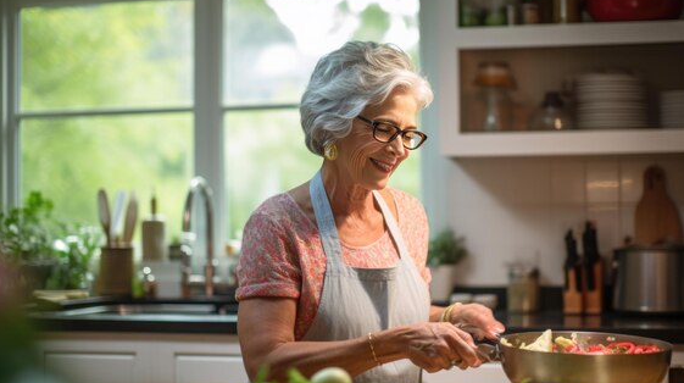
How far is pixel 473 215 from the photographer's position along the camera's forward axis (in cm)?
357

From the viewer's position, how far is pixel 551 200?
3.53m

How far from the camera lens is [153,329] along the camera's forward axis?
311 centimetres

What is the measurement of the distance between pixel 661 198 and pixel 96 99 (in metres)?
2.46

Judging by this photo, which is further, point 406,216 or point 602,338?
point 406,216

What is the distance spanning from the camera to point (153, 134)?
13.2ft

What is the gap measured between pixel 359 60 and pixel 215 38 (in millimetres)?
2065

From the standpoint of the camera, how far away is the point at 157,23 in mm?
4020

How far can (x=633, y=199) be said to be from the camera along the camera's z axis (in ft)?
11.4

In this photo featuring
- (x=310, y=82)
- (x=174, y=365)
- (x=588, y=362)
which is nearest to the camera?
(x=588, y=362)

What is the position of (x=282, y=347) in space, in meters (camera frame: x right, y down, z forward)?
(-0.12, 0.30, 1.77)

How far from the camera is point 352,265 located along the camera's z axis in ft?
6.69

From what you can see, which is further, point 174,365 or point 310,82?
point 174,365

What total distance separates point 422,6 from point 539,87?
0.69 meters

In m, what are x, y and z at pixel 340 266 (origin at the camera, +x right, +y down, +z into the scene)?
(0.00, 0.17, 2.01)

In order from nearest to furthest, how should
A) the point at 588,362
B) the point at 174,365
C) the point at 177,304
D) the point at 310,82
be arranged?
1. the point at 588,362
2. the point at 310,82
3. the point at 174,365
4. the point at 177,304

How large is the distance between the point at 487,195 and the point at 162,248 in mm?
1400

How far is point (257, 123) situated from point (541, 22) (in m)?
1.29

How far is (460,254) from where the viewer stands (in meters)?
3.54

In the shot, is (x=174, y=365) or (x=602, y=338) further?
(x=174, y=365)

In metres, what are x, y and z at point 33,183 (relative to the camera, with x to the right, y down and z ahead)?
(-1.42, -0.04, 4.21)

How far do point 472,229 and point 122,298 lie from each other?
4.74 feet

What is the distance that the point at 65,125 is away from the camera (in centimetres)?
418
